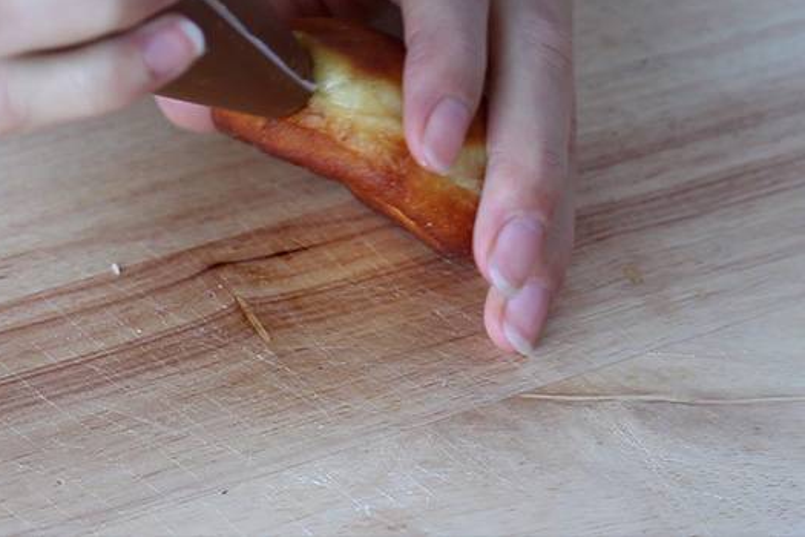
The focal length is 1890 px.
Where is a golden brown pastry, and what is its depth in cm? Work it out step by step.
Location: (370, 135)
Edge pixels: (296, 31), (471, 230)
Size in pixels = √((471 - 296)² + (230 - 31)²) = 265 px
Real size ≈ 5.8 cm
Depth = focal length × real size / size in pixels = 1890 × 5.8 / 265 = 41.4 cm
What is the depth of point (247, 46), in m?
0.37
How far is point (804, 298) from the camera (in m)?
0.41
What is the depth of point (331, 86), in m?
0.41
